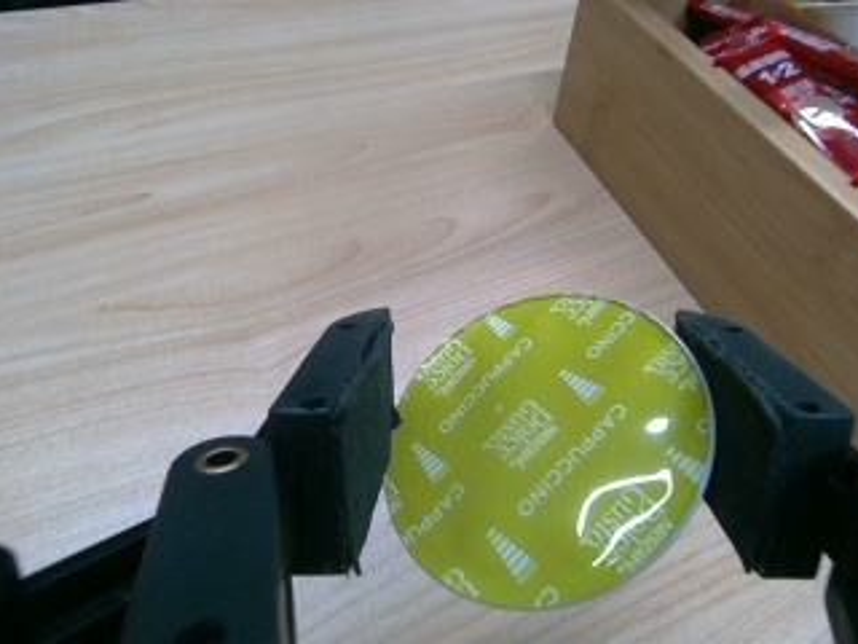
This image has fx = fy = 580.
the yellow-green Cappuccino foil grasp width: 4.5 centimeters
